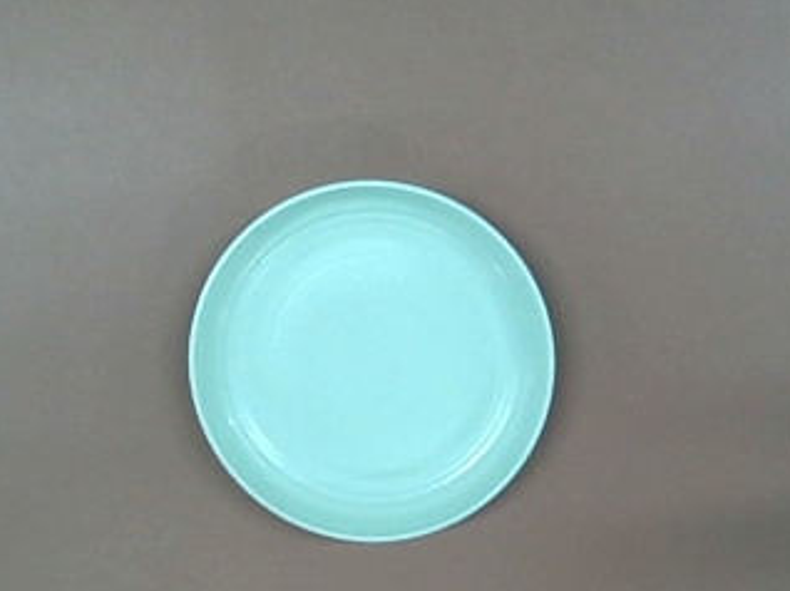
(1) At which pixel can you see the green plate, and how far away, in mm?
Solution: (371,361), 544 mm
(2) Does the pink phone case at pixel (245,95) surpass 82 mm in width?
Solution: Pink phone case not found
